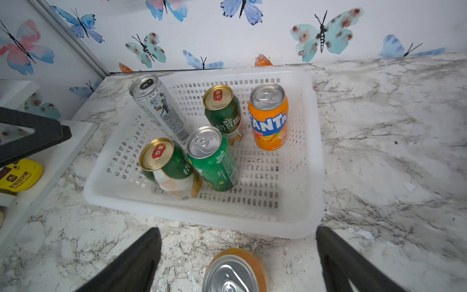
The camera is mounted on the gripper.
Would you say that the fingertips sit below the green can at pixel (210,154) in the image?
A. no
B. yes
B
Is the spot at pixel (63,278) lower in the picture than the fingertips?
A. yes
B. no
A
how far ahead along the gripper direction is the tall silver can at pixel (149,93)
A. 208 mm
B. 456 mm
A
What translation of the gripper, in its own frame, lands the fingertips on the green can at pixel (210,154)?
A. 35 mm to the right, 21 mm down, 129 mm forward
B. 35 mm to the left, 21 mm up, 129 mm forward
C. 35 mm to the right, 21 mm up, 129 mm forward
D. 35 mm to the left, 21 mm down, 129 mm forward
D
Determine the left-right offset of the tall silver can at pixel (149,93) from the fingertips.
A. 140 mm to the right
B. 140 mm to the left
B
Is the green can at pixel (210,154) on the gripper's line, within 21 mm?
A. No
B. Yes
A
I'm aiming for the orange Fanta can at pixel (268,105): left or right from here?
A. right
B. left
A
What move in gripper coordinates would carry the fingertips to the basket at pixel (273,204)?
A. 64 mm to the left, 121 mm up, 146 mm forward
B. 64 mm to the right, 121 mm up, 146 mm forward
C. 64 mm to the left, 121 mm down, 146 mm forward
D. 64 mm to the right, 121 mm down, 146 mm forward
D
